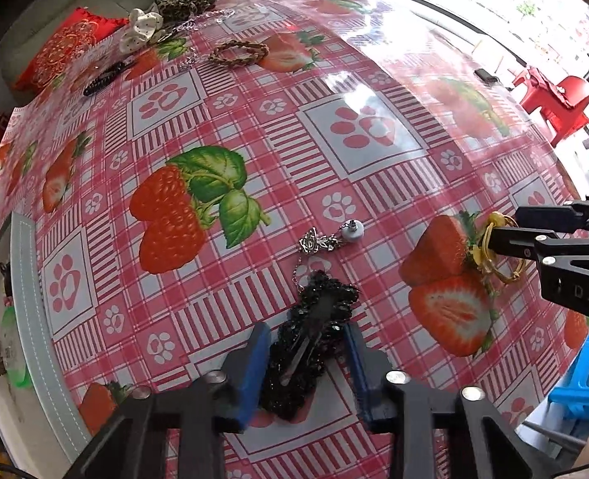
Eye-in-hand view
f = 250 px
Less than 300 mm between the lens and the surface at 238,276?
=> yes
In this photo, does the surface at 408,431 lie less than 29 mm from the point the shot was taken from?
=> no
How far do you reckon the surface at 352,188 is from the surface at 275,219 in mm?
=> about 49 mm
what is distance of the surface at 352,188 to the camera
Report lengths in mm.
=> about 147 mm
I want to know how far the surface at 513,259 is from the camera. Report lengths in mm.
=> about 131 mm
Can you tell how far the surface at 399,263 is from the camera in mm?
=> about 132 mm
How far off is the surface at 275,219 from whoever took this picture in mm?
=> about 143 mm
